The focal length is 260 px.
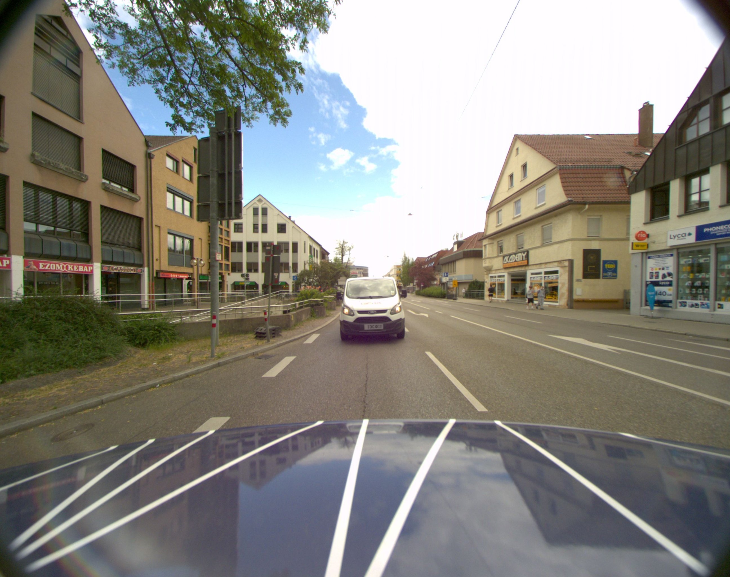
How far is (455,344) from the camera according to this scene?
7.34m

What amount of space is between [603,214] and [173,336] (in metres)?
24.2

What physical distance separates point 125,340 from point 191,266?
62.9ft

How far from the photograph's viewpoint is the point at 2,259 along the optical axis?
1168 cm

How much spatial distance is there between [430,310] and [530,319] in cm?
600

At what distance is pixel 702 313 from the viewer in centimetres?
1055

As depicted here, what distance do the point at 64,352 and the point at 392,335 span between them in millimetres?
6825

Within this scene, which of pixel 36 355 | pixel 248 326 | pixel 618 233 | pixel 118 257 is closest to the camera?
pixel 36 355

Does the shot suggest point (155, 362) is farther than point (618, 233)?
No

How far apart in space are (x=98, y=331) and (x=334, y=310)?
1289cm

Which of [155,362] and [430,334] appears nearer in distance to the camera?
[155,362]

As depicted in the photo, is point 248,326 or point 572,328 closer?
point 248,326

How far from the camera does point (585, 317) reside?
1398 centimetres

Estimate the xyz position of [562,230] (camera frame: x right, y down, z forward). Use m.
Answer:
(13.84, -4.31, 18.11)

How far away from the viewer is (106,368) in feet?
16.6

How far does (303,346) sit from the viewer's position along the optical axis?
7.74 meters

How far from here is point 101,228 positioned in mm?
14986

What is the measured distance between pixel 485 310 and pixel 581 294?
6095 mm

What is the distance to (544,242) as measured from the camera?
20.1 m

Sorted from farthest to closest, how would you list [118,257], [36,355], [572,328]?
1. [118,257]
2. [572,328]
3. [36,355]

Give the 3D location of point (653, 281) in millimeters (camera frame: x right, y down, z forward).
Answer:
(13906, -472, 12429)

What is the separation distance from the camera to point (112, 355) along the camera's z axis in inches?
211

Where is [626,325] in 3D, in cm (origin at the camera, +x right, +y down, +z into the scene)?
(1108, 146, 1091)
